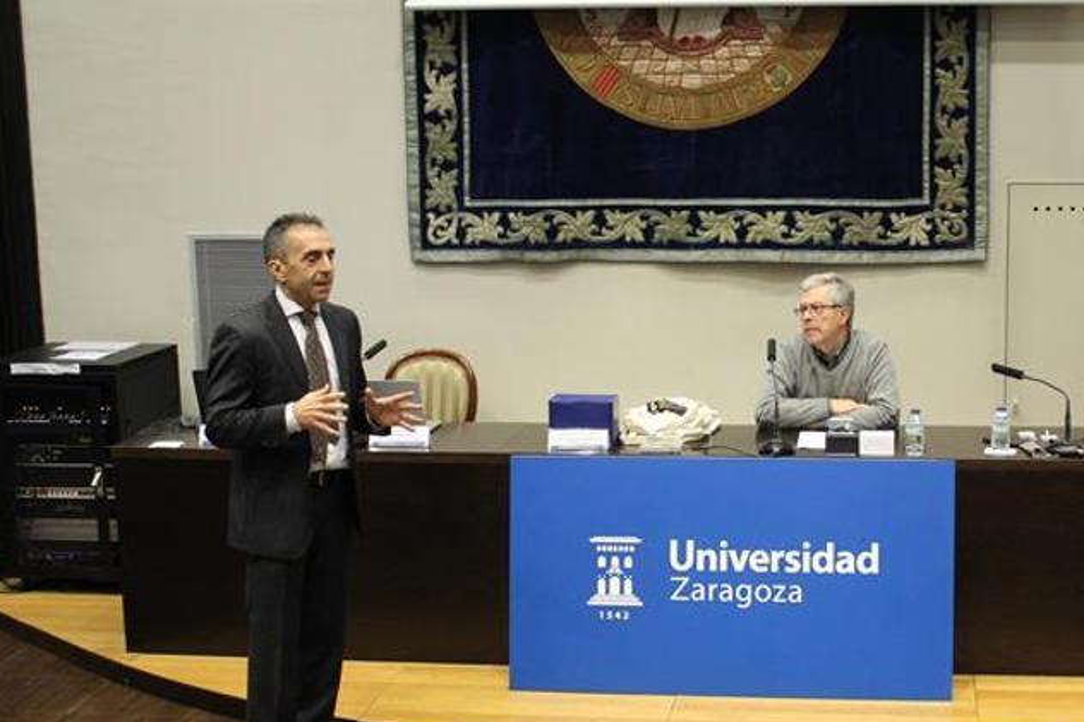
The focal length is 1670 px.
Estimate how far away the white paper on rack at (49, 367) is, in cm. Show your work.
Edge pixels: (9, 368), (81, 368)
Actual size ≈ 28.0 cm
Size in the image = 81 - 9 = 72 px
Depth = focal length × actual size / size in the image = 1670 × 28.0 / 72 = 649.4 cm
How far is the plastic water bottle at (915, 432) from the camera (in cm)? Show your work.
Edge pixels: (912, 407), (914, 457)
Actual size ≈ 15.4 cm
Size in the image = √((914 - 912)² + (457 - 407)²) = 50 px
Depth = focal length × actual size / size in the image = 1670 × 15.4 / 50 = 514.4 cm
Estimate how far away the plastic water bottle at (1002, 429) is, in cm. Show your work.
Edge pixels: (1000, 404), (1001, 454)
Actual size ≈ 15.6 cm
Size in the image = √((1001 - 1000)² + (454 - 404)²) = 50 px
Depth = focal length × actual size / size in the image = 1670 × 15.6 / 50 = 521.0 cm
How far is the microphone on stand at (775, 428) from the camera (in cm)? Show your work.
Edge pixels: (776, 338), (770, 456)
Actual size ≈ 36.9 cm
Size in the image = √((776 - 770)² + (456 - 338)²) = 118 px
Depth = focal length × actual size / size in the image = 1670 × 36.9 / 118 = 522.2 cm
